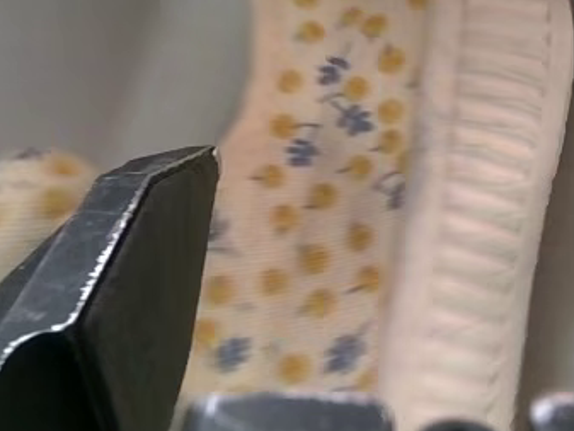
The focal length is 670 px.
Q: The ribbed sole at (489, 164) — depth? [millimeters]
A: 140
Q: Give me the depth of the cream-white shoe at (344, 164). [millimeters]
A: 146
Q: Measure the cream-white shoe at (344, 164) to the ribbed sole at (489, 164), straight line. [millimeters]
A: 31
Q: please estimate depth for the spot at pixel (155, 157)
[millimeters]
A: 93
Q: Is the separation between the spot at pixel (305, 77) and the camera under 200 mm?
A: Yes.
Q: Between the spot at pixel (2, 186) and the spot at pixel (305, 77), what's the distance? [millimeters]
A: 63
